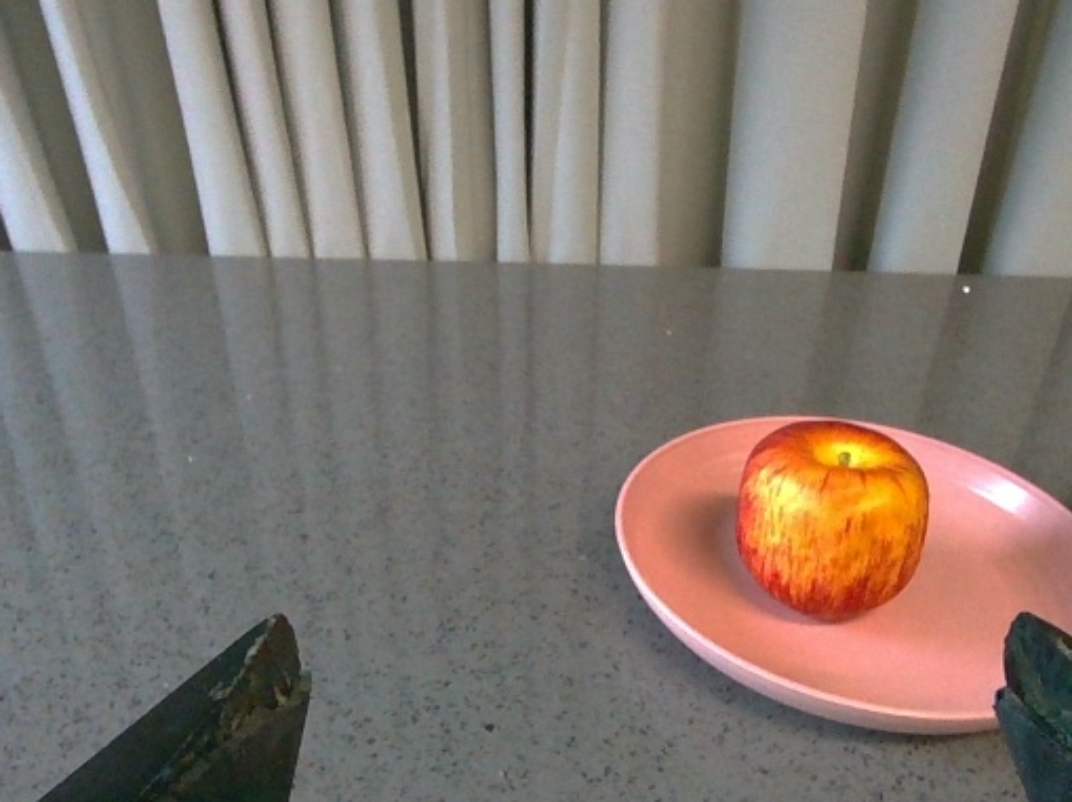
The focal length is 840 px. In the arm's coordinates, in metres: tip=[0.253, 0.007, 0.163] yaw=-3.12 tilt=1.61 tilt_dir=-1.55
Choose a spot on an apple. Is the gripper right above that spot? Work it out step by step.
Apple: pixel (830, 510)
Going straight down, the gripper lands: below the image
Gap right in the image ≈ 0.087 m
Gap up in the image ≈ 0.167 m
Image right, in the arm's axes = (cos(yaw), sin(yaw)) = (cos(-3.12), sin(-3.12)) = (-1.000, -0.022)
Image up, in the arm's axes = (-sin(yaw), cos(yaw)) = (0.022, -1.000)
Move = gap right × image right + gap up × image up = 0.087 × (-1.000, -0.022) + 0.167 × (0.022, -1.000) = (-0.083, -0.169) m
Target = tip + move = (0.253, 0.007) + (-0.083, -0.169) = (0.170, -0.162) m
Distance to move = √((-0.083)² + (-0.169)²) = 0.188 m
Lined up (within 0.02 m)? 0.188 ≥ 0.02, so no
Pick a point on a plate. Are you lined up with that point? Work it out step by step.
Plate: pixel (910, 668)
Going straight down, the gripper lands: below the image
Gap right in the image ≈ 0.123 m
Gap up in the image ≈ 0.154 m
Image right, in the arm's axes = (cos(yaw), sin(yaw)) = (cos(-3.12), sin(-3.12)) = (-1.000, -0.022)
Image up, in the arm's axes = (-sin(yaw), cos(yaw)) = (0.022, -1.000)
Move = gap right × image right + gap up × image up = 0.123 × (-1.000, -0.022) + 0.154 × (0.022, -1.000) = (-0.120, -0.157) m
Target = tip + move = (0.253, 0.007) + (-0.120, -0.157) = (0.133, -0.150) m
Distance to move = √((-0.120)² + (-0.157)²) = 0.198 m
Lined up (within 0.02 m)? 0.198 ≥ 0.02, so no
